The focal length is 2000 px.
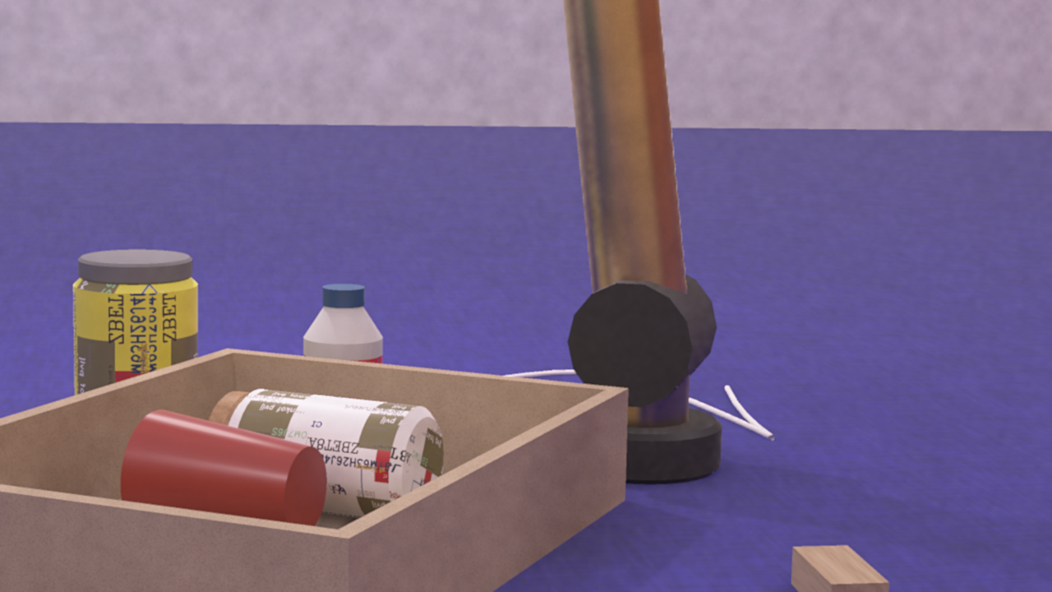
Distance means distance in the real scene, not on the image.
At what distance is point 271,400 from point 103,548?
0.271 metres

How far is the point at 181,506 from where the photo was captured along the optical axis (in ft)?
3.799

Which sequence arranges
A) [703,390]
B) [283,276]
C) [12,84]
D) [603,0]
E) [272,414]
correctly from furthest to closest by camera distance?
[12,84], [283,276], [703,390], [603,0], [272,414]

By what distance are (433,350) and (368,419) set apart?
62.1 centimetres

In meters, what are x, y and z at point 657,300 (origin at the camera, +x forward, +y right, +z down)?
(1.344, 0.088, 0.003)

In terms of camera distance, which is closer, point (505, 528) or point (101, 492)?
point (505, 528)

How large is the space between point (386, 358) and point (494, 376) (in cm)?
47.4

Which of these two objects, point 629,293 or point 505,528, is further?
point 629,293

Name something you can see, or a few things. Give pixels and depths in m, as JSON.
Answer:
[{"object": "cup", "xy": [222, 470], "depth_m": 1.150}]

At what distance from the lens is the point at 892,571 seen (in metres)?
1.167

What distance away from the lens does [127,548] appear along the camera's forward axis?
98.7cm

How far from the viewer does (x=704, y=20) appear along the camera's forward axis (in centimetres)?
485.7

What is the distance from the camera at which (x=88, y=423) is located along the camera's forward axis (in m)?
1.242

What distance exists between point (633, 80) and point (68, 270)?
1.129 m

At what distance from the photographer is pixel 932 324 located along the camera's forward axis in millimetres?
2048

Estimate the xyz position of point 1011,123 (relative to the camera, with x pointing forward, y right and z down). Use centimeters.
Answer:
(504.0, 122.2, -43.3)

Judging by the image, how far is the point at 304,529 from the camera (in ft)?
3.123

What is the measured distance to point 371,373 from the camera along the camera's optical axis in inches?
53.64
